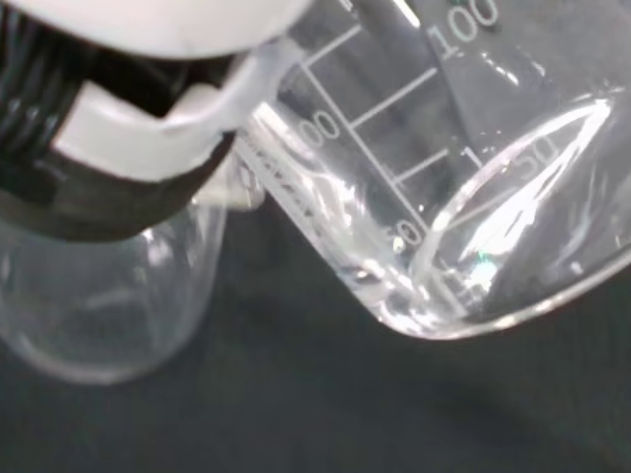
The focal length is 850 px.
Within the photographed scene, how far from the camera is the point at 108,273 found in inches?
10.04

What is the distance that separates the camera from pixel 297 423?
24.8cm

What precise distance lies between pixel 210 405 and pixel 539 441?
101 millimetres

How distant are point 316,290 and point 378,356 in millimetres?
29

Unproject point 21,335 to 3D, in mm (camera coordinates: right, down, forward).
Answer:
(-83, 28, 244)

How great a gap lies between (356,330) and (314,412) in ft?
0.100

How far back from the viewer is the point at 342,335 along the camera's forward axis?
0.264 m

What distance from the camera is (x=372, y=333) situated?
0.875 feet

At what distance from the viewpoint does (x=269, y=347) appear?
258mm

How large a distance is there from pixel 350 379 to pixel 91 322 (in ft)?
0.256

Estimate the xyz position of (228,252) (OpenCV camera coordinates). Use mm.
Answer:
(-27, 5, 271)

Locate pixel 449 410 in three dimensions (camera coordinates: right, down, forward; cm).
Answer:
(4.1, 5.3, 25.9)

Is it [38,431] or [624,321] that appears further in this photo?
[624,321]

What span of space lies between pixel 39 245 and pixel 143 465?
0.232 ft

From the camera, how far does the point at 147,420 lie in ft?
0.786

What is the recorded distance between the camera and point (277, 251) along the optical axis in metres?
0.274

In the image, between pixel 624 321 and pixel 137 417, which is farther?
pixel 624 321

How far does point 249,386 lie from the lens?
250mm

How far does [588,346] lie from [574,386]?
1.6 centimetres

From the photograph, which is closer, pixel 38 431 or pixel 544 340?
pixel 38 431

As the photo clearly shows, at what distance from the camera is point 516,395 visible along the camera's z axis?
10.48 inches
